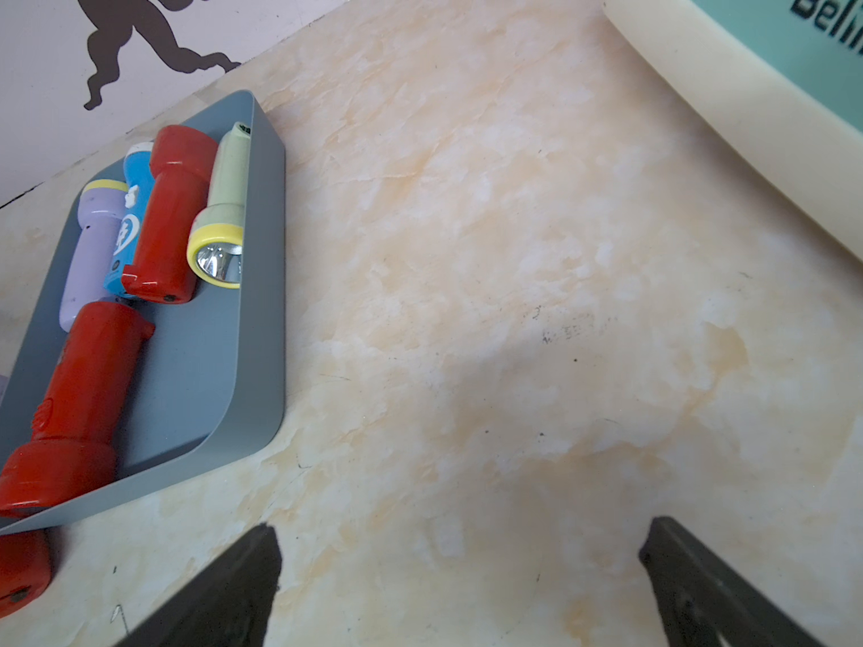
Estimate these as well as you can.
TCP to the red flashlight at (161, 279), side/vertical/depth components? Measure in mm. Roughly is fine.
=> 208 mm left, then 2 mm up, then 181 mm forward
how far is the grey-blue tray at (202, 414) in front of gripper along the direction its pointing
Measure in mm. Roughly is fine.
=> 127 mm
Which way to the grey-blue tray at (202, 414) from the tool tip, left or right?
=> left
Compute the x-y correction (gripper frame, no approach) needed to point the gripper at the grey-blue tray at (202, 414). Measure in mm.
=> 165 mm left, then 62 mm down
